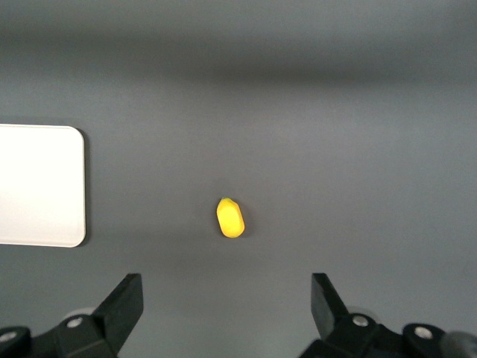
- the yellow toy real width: 4.4 cm
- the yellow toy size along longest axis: 7.8 cm
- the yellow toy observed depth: 54.7 cm
